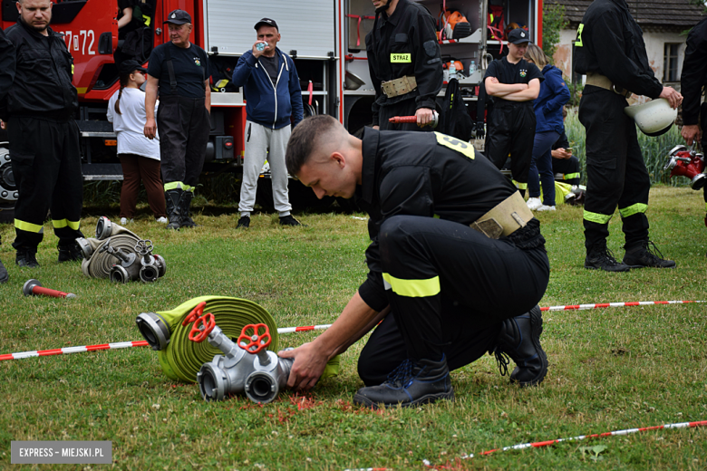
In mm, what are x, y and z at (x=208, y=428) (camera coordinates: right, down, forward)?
(-505, 672, 2457)

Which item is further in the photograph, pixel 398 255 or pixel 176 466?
pixel 398 255

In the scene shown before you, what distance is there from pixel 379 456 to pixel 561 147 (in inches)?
383

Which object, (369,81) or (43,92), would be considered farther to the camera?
(369,81)

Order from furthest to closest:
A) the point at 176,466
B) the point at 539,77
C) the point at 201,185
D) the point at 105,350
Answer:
the point at 201,185, the point at 539,77, the point at 105,350, the point at 176,466

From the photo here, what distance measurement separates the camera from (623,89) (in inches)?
220

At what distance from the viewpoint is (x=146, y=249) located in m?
5.46

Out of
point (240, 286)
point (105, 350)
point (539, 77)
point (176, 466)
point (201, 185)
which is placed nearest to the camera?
point (176, 466)

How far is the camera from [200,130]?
8.43 m

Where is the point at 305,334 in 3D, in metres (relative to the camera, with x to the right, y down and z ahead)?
(-0.25, 0.53, 3.77)

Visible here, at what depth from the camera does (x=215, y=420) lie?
2543 millimetres

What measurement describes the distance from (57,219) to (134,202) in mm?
2469

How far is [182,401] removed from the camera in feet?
9.03

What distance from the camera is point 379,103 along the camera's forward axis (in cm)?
639

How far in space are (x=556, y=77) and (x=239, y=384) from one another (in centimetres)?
840

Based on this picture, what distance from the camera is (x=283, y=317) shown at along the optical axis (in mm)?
4203

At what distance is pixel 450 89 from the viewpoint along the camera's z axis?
978cm

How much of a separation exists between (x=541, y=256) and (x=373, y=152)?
0.81 meters

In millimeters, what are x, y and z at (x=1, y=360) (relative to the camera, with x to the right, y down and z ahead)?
(-1633, 582, 3279)

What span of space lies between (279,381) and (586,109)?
401 centimetres

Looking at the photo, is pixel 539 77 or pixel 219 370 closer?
pixel 219 370

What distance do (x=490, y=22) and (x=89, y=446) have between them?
9.92m

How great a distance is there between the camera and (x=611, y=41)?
17.9 ft
